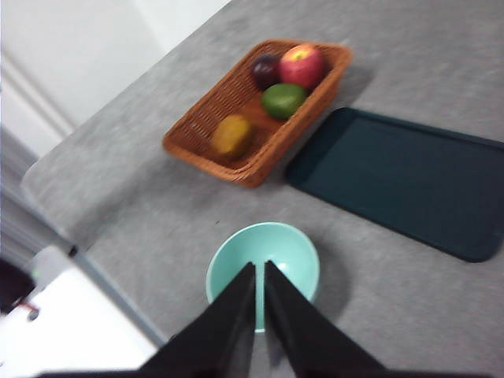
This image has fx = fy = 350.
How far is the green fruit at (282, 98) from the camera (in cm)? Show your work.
True size ≈ 6.0 cm
Edge pixels: (268, 113), (297, 84)
Size in the image = √((297 - 268)² + (113 - 84)²) = 41 px
Distance = focal length × true size / size in the image = 350 × 6.0 / 41 = 51.2 cm
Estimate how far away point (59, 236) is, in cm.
58.3
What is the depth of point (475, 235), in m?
0.37
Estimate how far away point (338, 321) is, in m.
0.36
